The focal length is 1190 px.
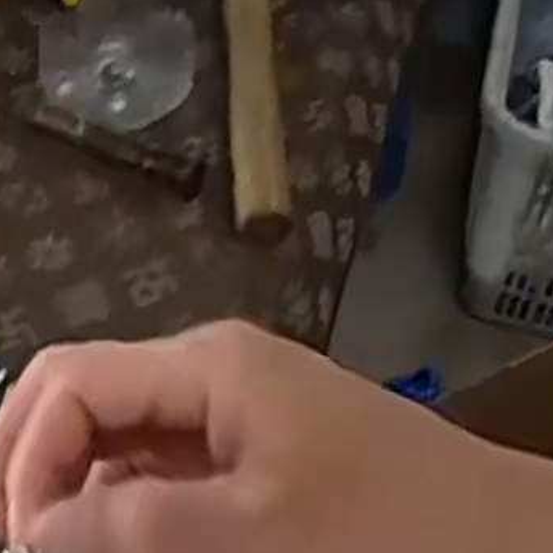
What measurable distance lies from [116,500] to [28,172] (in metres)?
0.278

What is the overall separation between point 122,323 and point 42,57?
162 mm

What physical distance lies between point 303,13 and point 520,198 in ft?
2.542

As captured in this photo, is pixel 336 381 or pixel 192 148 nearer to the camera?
pixel 336 381

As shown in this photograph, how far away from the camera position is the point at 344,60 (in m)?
0.630

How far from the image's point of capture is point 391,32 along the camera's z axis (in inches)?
27.44

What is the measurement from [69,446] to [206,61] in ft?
1.069

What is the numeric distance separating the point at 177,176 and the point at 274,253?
0.058 metres

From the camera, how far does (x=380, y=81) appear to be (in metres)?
0.662

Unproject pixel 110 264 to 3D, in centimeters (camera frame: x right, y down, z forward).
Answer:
(-7.2, -0.5, 51.2)

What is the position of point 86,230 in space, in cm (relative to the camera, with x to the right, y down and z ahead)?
(-8.5, -2.0, 52.2)

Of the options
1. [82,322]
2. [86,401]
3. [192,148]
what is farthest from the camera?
[192,148]

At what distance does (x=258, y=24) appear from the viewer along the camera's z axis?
0.613 m

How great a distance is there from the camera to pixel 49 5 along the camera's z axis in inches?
24.58

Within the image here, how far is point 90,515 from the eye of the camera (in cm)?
29.9

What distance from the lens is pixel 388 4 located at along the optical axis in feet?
2.252

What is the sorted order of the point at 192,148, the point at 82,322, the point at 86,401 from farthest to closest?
the point at 192,148 → the point at 82,322 → the point at 86,401

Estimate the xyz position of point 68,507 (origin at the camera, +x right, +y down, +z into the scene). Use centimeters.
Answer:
(-5.3, 5.8, 30.0)

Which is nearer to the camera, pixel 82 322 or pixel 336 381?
pixel 336 381

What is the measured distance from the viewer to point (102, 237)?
0.521m

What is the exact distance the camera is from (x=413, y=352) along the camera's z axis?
1.501 meters

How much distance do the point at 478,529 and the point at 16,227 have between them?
27.4 centimetres

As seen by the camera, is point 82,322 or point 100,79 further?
point 100,79
